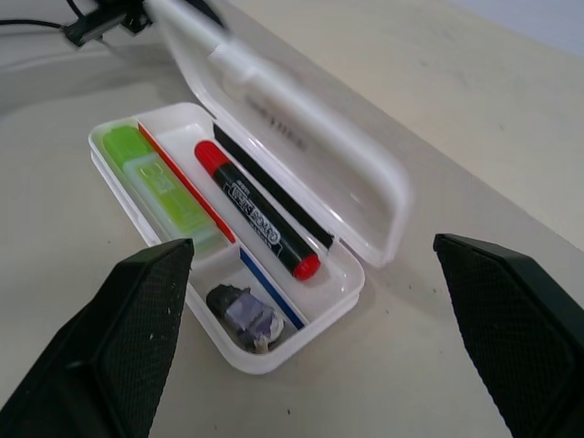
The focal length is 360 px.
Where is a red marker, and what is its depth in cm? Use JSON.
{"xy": [293, 251], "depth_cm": 20.1}
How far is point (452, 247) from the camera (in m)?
0.094
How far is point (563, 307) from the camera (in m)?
0.062
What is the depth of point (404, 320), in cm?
19.9
